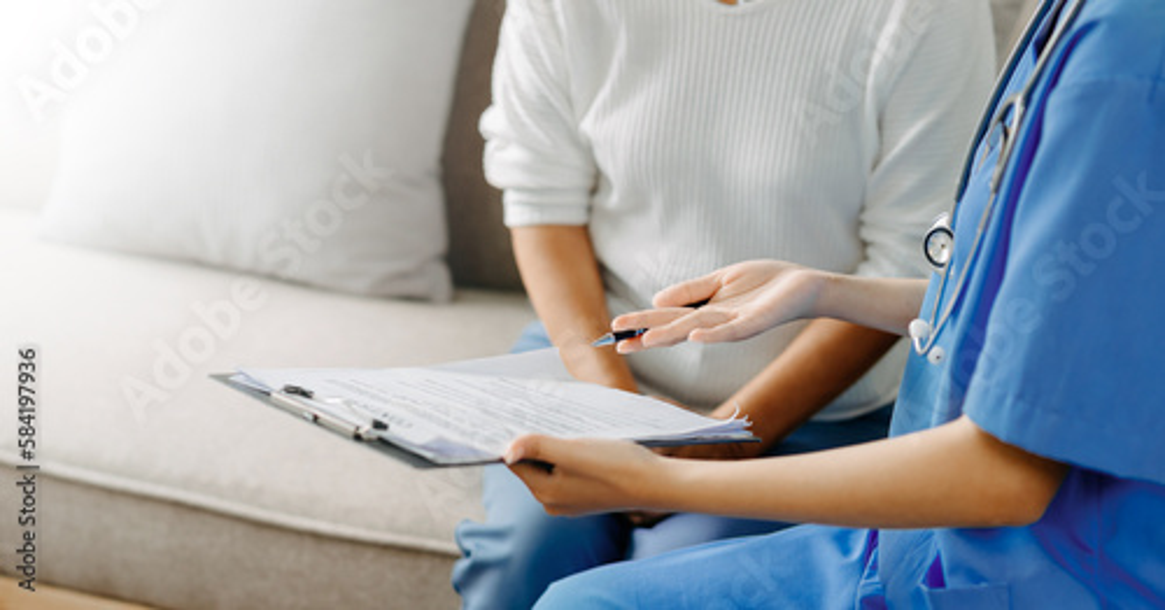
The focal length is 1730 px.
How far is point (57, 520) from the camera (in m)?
1.477
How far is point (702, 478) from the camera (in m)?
1.040
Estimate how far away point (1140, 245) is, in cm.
90.6
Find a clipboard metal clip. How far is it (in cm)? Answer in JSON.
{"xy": [329, 413], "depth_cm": 102.1}
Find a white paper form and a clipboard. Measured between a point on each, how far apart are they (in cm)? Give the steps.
White paper form: at (497, 406), depth ~ 108.3 cm
Clipboard: at (346, 434), depth ~ 100.1 cm
Offset in the image plane ~ 8.5 cm
Depth offset = 108.3 - 100.1 = 8.2 cm
Distance = sqrt(offset in the image plane**2 + depth offset**2) = sqrt(8.5**2 + 8.2**2) = 11.8 cm
